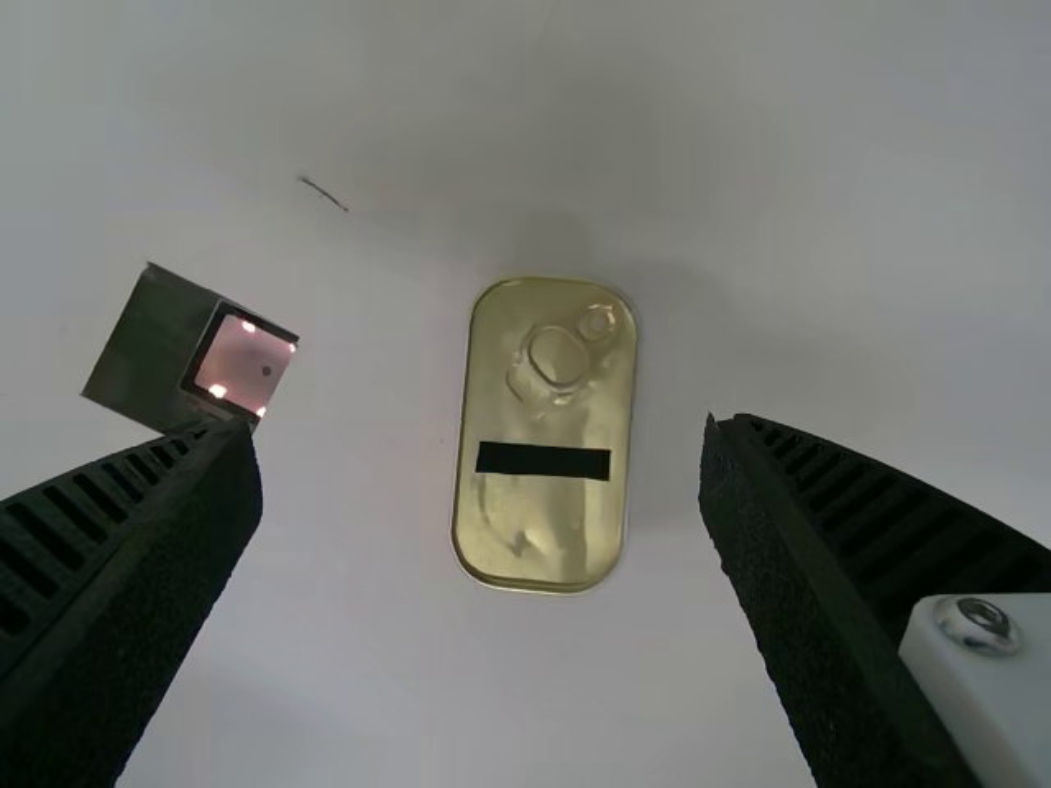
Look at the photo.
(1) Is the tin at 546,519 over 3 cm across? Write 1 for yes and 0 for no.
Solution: 1
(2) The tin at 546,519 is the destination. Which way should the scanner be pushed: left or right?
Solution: right
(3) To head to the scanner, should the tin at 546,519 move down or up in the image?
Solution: up
